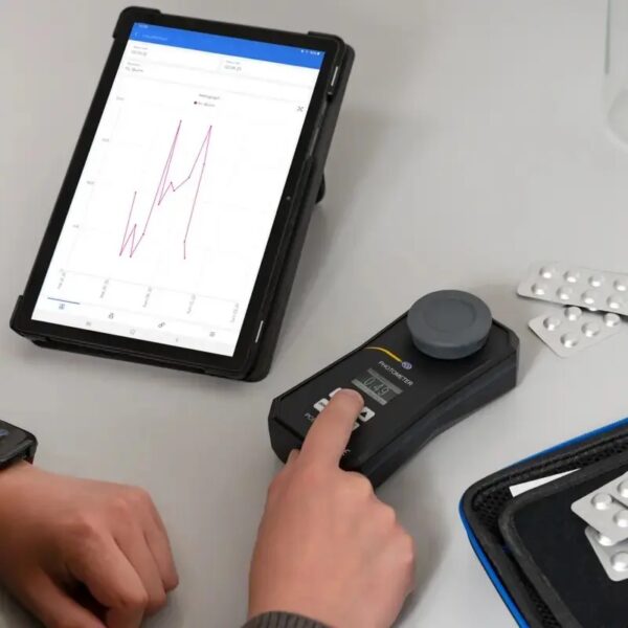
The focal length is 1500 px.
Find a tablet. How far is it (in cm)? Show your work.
Location: (182, 194)
Opposite edges: (110, 351), (258, 30)
Apparent size = √((258 - 110)² + (351 - 30)²) = 353 px
Physical size ≈ 21.8 cm
Depth = focal length × physical size / apparent size = 1500 × 21.8 / 353 = 92.6 cm
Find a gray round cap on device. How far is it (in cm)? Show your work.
Location: (449, 323)
Opposite edges: (408, 326), (492, 321)
Apparent size = √((492 - 408)² + (326 - 321)²) = 84 px
Physical size ≈ 4.8 cm
Depth = focal length × physical size / apparent size = 1500 × 4.8 / 84 = 85.7 cm
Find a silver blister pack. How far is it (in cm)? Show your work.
Location: (574, 329)
Opposite edges: (534, 332), (621, 326)
Apparent size = √((621 - 534)² + (332 - 326)²) = 87 px
Physical size ≈ 5.2 cm
Depth = focal length × physical size / apparent size = 1500 × 5.2 / 87 = 89.7 cm
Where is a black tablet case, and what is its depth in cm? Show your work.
Location: (284, 255)
Opposite edges: (171, 365), (353, 51)
Apparent size = √((353 - 171)² + (365 - 51)²) = 363 px
Physical size ≈ 22.1 cm
Depth = focal length × physical size / apparent size = 1500 × 22.1 / 363 = 91.3 cm
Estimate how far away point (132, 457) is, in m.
0.865
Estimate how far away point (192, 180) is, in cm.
92.8
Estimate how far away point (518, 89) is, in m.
1.033
